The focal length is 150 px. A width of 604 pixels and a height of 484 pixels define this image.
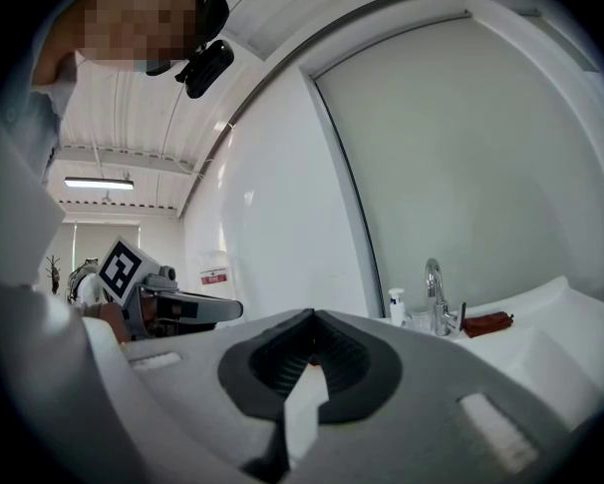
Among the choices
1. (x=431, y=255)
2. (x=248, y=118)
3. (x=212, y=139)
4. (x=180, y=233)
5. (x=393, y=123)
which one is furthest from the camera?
(x=180, y=233)

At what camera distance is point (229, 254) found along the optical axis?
1.351 metres

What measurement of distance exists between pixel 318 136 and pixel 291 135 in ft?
0.762

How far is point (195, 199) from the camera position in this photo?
239.2cm

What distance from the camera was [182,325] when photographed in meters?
0.145

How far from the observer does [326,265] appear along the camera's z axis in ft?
2.212

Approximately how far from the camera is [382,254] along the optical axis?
0.645 meters

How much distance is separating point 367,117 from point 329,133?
248mm

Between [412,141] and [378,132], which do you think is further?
[378,132]

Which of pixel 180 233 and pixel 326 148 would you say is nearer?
pixel 326 148

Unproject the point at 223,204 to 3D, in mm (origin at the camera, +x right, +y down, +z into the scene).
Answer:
(-827, -394, 1468)

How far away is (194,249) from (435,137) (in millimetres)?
3198

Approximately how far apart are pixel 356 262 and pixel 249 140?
1.357m

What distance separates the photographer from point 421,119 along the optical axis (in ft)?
1.581

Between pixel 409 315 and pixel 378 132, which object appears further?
pixel 378 132

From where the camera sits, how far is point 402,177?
0.577 meters

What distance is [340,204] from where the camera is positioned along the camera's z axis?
0.623 meters

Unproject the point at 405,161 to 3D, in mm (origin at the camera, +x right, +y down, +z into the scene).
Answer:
(481, -379, 561)

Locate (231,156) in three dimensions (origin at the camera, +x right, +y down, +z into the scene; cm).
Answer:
(-76.3, -91.1, 140.5)

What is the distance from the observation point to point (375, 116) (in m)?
0.634

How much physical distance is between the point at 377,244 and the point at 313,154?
564mm

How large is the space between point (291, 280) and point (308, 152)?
71.4cm

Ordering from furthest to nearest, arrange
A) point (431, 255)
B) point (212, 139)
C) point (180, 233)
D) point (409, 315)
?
point (180, 233) > point (212, 139) > point (431, 255) > point (409, 315)
